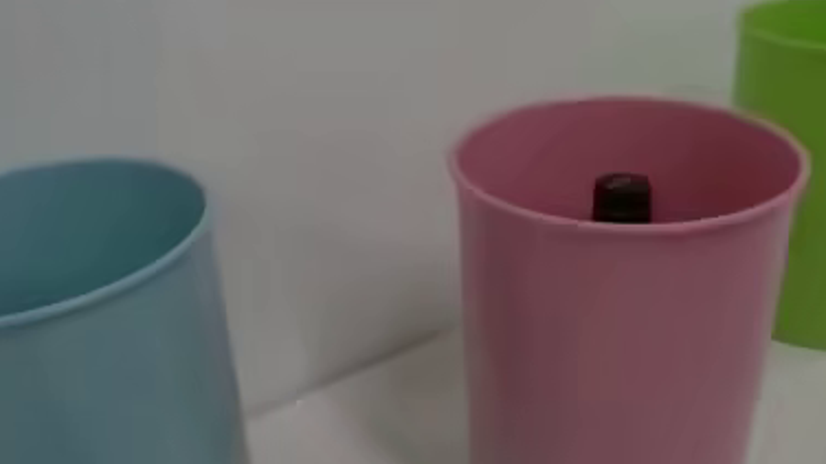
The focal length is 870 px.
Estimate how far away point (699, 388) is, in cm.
38.5
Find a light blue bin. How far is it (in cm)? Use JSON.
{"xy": [93, 335], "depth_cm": 33.1}
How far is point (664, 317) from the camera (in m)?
0.359
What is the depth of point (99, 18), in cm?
45.0
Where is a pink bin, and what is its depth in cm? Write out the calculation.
Location: (605, 407)
Endpoints: (464, 309), (759, 376)
Size in pixels = √((759 − 464)² + (376 − 309)²) = 303 px
Actual size ≈ 14.4 cm
Depth = focal length × actual size ÷ size in pixels = 870 × 14.4 ÷ 303 = 41.3 cm
